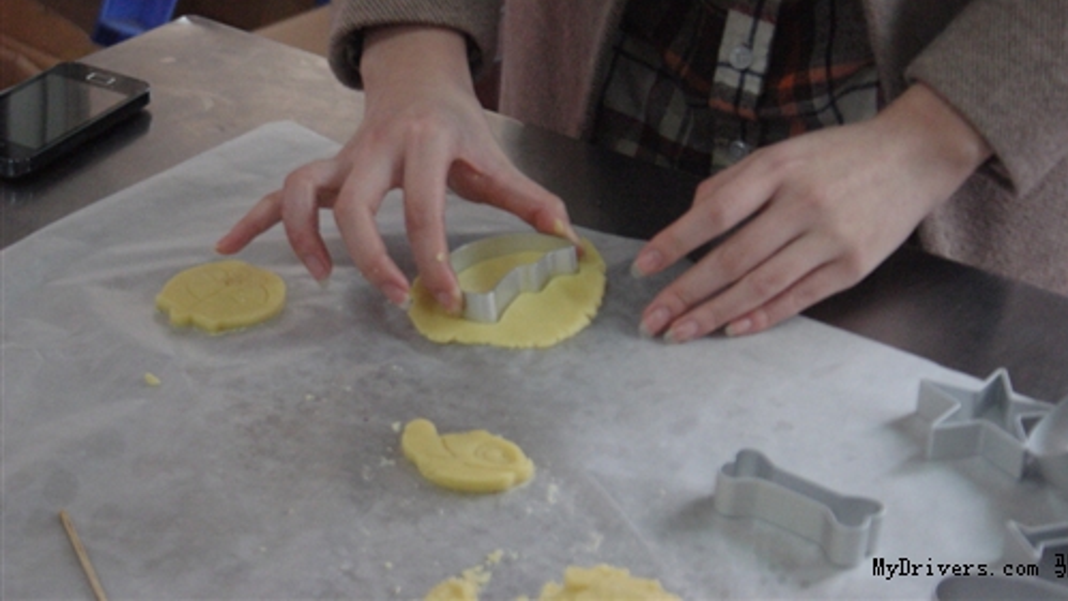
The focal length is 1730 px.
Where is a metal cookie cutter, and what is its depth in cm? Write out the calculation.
Location: (799, 507)
Endpoints: (720, 473), (876, 540)
Size in the image = √((876 - 720)² + (540 - 473)²) = 170 px
True size ≈ 7.3 cm
Distance = focal length × true size / size in the image = 1730 × 7.3 / 170 = 74.3 cm
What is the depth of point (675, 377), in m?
0.83
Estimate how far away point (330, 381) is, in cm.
82.0
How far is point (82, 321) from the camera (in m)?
0.85
